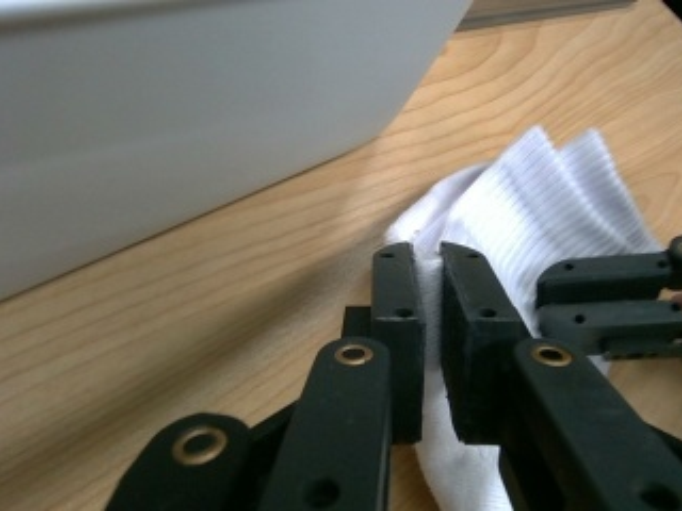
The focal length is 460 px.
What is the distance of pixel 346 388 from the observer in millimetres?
65

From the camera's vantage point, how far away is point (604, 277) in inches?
7.45

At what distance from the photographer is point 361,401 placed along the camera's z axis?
62 mm

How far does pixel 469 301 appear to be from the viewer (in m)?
0.085

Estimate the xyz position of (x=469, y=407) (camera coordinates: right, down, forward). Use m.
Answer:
(0.023, 0.027, 0.081)

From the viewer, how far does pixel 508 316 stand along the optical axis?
79mm

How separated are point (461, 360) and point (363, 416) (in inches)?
1.18

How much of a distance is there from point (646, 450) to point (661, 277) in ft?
0.541

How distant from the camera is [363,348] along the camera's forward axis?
74 millimetres

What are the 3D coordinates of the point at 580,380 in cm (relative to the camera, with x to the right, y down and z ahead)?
(3.4, 1.8, 6.3)

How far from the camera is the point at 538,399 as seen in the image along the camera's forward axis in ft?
0.198

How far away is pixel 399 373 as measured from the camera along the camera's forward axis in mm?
81

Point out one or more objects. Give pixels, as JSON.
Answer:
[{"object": "ribbed cloth", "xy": [544, 196]}]
